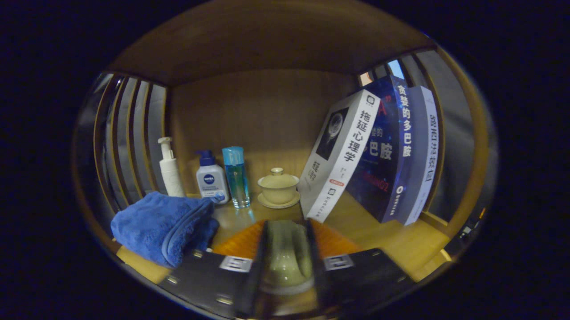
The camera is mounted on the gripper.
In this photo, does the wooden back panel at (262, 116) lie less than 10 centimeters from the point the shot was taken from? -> No
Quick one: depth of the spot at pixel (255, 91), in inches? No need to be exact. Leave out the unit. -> 12
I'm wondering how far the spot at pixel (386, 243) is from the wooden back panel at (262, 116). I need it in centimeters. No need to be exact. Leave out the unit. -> 37
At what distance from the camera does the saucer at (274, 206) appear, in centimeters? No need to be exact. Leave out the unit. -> 27
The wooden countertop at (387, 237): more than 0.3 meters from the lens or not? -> No
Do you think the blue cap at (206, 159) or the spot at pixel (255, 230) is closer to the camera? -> spot at pixel (255, 230)
